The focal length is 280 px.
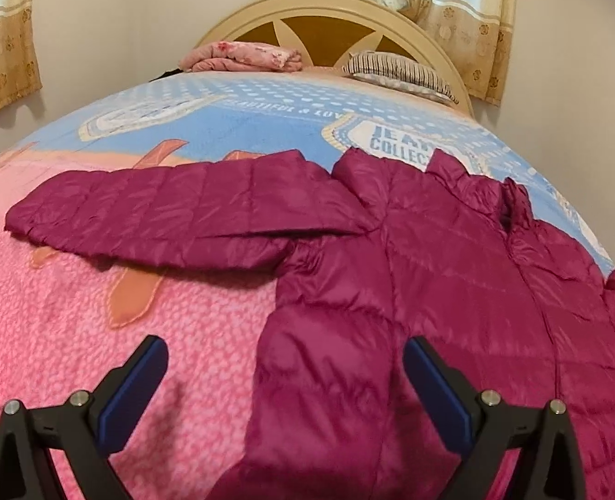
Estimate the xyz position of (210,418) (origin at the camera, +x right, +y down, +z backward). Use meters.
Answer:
(-0.045, 0.080, -0.111)

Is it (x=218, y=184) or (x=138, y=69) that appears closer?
(x=218, y=184)

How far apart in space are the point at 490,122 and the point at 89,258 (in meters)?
2.064

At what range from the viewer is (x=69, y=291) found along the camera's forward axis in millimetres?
143

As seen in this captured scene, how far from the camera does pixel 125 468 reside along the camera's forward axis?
0.263ft

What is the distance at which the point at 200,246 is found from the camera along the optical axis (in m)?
0.172

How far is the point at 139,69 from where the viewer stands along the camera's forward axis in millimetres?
1533

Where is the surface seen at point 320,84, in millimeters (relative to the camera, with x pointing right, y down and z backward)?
(57, -594, -889)

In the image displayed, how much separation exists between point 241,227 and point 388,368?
12.4cm

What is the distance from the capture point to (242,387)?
126 mm

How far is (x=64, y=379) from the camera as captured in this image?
100mm

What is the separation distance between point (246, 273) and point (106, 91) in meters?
2.106

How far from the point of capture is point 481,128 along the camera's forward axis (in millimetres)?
839

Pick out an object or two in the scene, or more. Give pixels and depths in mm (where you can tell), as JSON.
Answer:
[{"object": "folded pink blanket", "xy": [245, 55], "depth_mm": 1016}, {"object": "cream headboard", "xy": [337, 12]}, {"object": "magenta quilted puffer jacket", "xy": [452, 284], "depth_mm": 182}, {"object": "striped pillow", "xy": [402, 71], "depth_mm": 1143}]

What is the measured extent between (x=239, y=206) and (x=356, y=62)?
4.405ft

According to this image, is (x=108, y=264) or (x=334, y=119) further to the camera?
(x=334, y=119)

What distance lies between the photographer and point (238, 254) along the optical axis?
168 millimetres

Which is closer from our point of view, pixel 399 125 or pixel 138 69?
pixel 399 125
